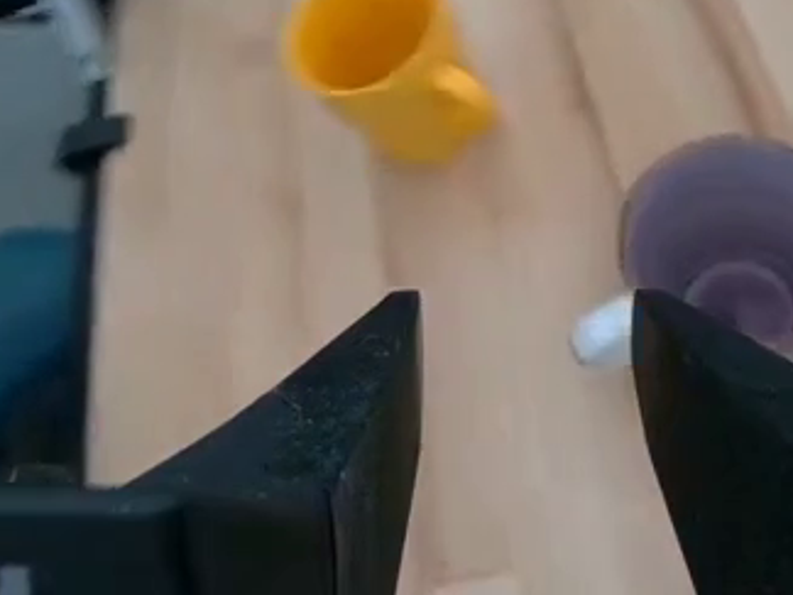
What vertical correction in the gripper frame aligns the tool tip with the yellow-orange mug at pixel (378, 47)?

down: 1.4 inches

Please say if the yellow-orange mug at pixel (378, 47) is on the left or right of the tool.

left

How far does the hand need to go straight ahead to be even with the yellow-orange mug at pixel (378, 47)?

14.7 inches

